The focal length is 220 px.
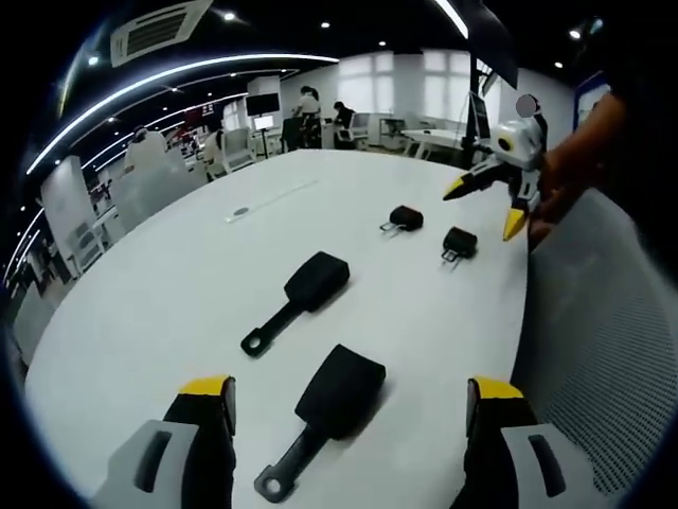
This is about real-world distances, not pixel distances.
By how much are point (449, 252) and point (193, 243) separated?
50.7 centimetres

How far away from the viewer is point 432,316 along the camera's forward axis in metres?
0.24

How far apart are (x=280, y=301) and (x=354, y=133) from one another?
467.8 cm

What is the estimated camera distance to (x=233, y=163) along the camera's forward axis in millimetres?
2459

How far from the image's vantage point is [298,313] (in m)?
0.25

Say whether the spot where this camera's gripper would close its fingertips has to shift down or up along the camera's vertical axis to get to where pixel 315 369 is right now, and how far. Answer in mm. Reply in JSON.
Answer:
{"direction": "down", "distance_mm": 36}

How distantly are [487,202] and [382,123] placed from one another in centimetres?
449.2

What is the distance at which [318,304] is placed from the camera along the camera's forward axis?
256 millimetres

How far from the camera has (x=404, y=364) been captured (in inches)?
7.91

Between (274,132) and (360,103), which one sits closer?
(274,132)

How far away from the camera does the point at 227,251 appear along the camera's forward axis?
1.197 ft

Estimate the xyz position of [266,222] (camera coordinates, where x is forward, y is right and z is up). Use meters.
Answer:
(0.435, -0.174, 0.102)

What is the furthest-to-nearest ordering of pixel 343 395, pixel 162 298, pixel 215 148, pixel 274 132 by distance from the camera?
pixel 274 132 > pixel 215 148 > pixel 162 298 > pixel 343 395

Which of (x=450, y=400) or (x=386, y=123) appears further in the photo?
(x=386, y=123)

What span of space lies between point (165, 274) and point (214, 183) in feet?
1.99

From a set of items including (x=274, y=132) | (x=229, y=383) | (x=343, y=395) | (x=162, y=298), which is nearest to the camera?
(x=229, y=383)

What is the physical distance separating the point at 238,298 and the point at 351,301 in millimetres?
153

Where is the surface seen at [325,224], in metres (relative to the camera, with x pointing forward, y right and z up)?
(0.407, -0.046, 0.087)

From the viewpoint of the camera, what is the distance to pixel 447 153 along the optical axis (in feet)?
7.81

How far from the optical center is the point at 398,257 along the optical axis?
32.3cm

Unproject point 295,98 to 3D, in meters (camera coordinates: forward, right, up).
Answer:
(4.543, -1.484, 4.620)

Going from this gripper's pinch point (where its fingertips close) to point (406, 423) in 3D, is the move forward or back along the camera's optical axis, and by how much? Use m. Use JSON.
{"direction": "forward", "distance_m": 0.041}

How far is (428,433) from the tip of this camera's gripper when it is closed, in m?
0.10

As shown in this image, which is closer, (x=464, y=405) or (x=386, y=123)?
(x=464, y=405)

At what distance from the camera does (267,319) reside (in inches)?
9.82

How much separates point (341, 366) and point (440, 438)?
11.0 cm

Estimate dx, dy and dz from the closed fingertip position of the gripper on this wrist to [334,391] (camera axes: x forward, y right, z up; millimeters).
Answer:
(43, -16, -36)
